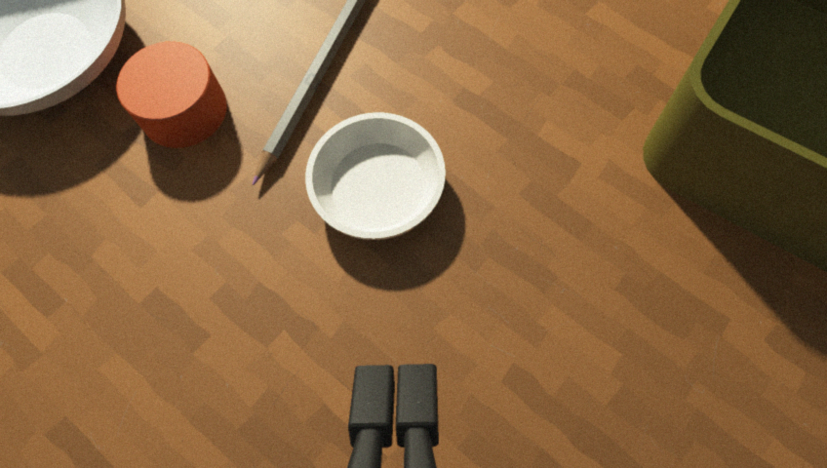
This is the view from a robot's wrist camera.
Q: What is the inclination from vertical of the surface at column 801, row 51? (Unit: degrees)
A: Roughly 90 degrees
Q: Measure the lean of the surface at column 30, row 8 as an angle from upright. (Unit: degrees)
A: Roughly 66 degrees
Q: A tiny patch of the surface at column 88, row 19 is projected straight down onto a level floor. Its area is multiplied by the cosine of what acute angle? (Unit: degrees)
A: Roughly 23 degrees
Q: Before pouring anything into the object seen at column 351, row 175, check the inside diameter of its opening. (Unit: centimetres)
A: Roughly 5.8 centimeters
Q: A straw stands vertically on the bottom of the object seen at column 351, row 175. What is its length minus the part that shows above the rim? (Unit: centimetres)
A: Roughly 1.2 centimeters
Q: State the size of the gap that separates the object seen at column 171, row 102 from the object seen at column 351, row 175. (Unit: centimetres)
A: Roughly 5.6 centimeters
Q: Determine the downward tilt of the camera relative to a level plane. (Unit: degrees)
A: Roughly 69 degrees
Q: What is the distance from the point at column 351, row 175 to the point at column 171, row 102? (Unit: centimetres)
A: Roughly 8.9 centimeters
